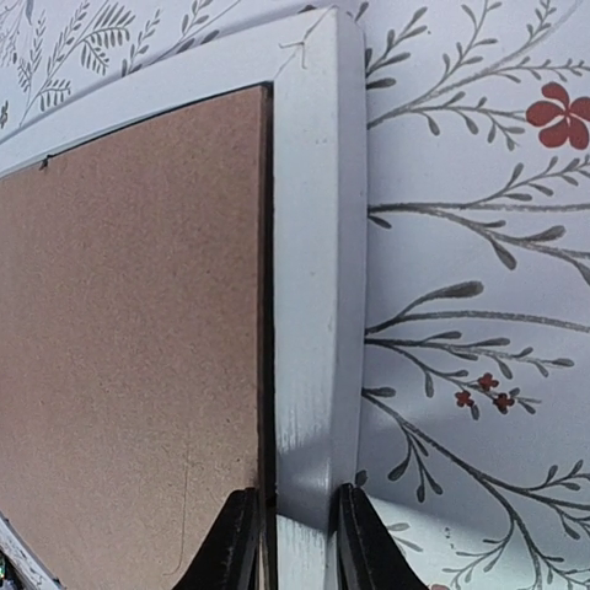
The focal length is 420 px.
- What's the spacing between the jaw tips and the brown backing board located at (102, 275)?
- 95 mm
